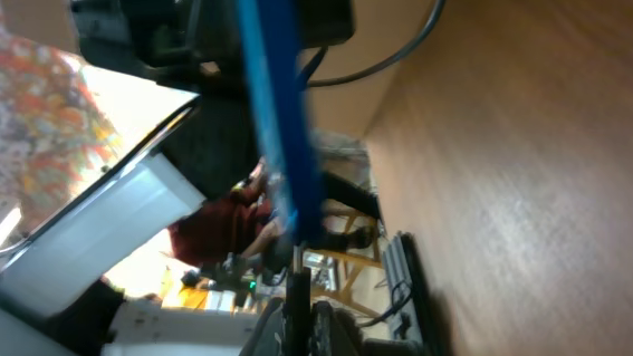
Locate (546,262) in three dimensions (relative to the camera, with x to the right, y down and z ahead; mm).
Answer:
(208, 77, 330)

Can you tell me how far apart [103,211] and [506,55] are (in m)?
0.46

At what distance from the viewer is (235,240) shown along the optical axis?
1.73m

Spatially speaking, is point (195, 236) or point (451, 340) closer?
point (451, 340)

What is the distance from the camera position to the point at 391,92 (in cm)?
77.6

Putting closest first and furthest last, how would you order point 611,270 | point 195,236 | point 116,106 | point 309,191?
point 309,191, point 611,270, point 195,236, point 116,106

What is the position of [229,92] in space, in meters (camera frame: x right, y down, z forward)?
(-0.060, -0.059, 0.247)

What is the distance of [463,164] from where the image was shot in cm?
47.8

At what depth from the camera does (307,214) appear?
0.07 meters

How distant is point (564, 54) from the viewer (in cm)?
36.5

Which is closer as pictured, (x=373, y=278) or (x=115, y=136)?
(x=373, y=278)

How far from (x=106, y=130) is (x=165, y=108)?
1.663 feet

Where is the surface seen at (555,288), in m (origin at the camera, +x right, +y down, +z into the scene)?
(0.207, 0.096, 0.315)

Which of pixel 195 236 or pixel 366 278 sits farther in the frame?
pixel 366 278

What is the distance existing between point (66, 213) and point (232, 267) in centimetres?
138.7

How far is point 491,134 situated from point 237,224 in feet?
4.77

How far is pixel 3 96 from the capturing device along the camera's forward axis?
2.46 meters

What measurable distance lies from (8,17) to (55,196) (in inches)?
110.83

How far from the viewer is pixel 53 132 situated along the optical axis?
263.0 cm

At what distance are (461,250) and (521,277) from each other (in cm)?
9.5

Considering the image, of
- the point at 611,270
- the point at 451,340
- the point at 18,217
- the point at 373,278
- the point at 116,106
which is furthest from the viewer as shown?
the point at 18,217

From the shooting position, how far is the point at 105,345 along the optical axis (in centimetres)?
29.2

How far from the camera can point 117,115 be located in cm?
257.6
